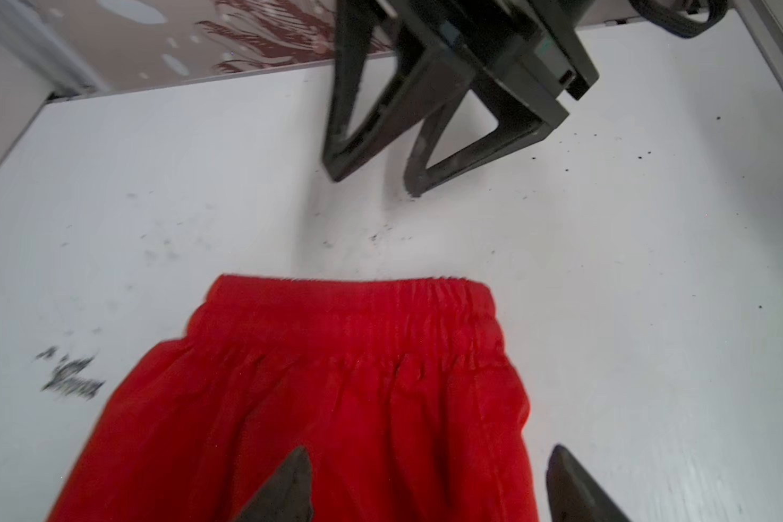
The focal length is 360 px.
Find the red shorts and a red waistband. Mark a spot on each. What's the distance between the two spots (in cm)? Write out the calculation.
Red shorts: pixel (368, 372), depth ~ 17.8 cm
Red waistband: pixel (432, 316), depth ~ 17.6 cm
Difference in the image plane ~ 4.1 cm
Depth difference = 17.8 - 17.6 = 0.2 cm
Straight-line distance = sqrt(difference in the image plane**2 + depth difference**2) = sqrt(4.1**2 + 0.2**2) = 4.1 cm
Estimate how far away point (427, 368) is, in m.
0.171
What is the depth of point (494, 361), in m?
0.165
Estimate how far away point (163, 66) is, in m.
0.454
